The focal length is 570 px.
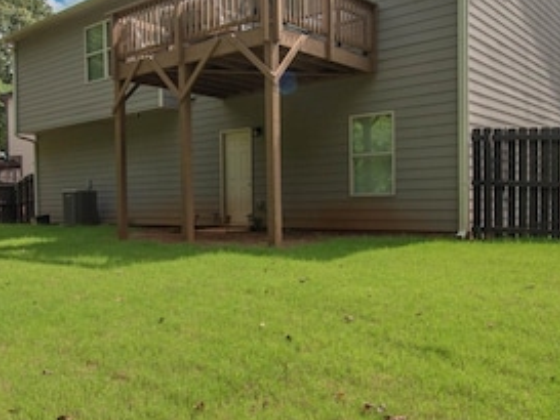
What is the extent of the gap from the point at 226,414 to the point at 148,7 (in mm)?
8625

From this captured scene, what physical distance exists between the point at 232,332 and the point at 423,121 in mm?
6644

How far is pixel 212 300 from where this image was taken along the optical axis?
5140 mm

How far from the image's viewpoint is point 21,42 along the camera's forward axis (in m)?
16.4

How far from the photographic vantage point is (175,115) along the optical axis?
44.3ft

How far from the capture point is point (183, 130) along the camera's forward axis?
9.42 metres

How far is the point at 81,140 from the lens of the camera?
630 inches

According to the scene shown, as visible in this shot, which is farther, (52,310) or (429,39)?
(429,39)

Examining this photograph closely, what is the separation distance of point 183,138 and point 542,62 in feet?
26.6

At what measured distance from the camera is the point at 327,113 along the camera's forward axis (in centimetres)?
1097

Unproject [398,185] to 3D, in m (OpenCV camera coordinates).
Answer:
(1.98, -0.44, 10.07)

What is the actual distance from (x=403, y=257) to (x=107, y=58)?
9.70m

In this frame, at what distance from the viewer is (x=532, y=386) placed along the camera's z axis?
3.30 m

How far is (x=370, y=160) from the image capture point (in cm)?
1047

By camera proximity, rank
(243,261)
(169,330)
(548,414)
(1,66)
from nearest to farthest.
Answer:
(548,414)
(169,330)
(243,261)
(1,66)

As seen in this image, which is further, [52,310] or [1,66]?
[1,66]

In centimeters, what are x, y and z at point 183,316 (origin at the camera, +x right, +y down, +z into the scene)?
(-81, 86, 465)

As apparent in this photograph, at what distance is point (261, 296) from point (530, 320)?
2148 mm

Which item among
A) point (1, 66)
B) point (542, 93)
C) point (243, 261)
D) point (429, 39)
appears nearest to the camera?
point (243, 261)

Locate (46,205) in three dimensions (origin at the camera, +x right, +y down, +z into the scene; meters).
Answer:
(-7.35, -0.14, 17.27)

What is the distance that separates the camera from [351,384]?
333cm

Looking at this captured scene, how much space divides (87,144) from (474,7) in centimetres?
1079

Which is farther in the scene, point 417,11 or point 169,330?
point 417,11
